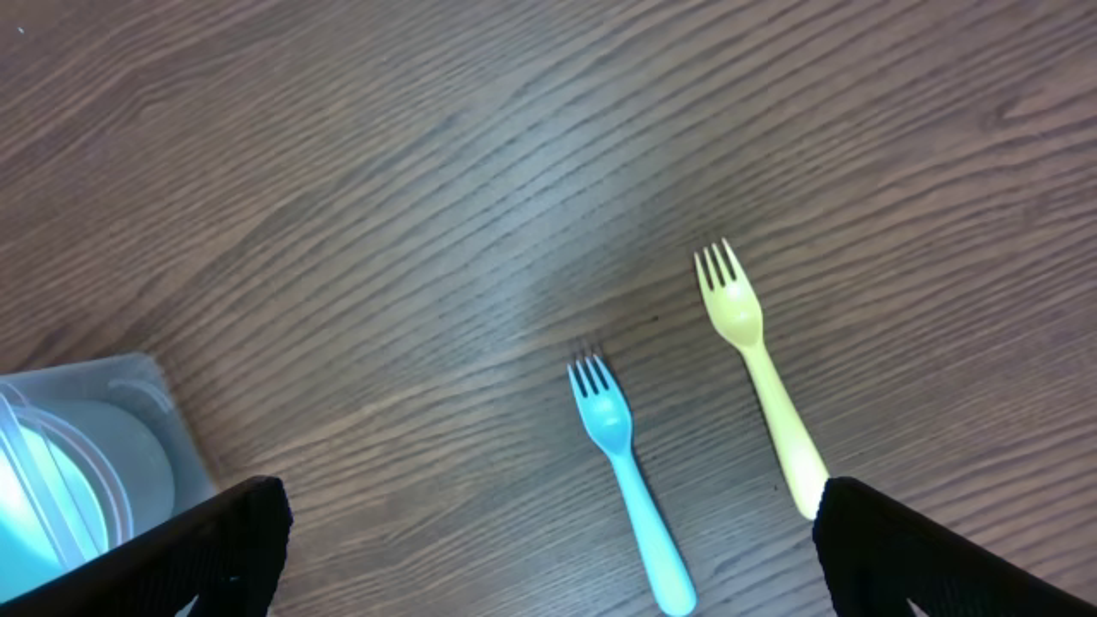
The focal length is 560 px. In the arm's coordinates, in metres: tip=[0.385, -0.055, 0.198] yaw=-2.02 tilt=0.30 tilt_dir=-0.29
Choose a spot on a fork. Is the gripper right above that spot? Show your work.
Fork: at (600, 400)
Where the gripper would land: (565, 321)
Error right in the image ≈ 0.020 m
Error up in the image ≈ -0.041 m
Image right, in the arm's axes = (cos(yaw), sin(yaw)) = (cos(-2.02), sin(-2.02)) = (-0.434, -0.901)
Image up, in the arm's axes = (-sin(yaw), cos(yaw)) = (0.901, -0.434)
Move = error right * image right + error up * image up = 0.020 * (-0.434, -0.901) + (-0.041) * (0.901, -0.434) = (-0.046, 0.000) m
Goal = tip + move = (0.385, -0.055) + (-0.046, 0.000) = (0.339, -0.055) m
Length of the move = sqrt((-0.046)^2 + 0.000^2) = 0.046 m
Lined up (within 0.02 m)? 0.046 >= 0.02, so no
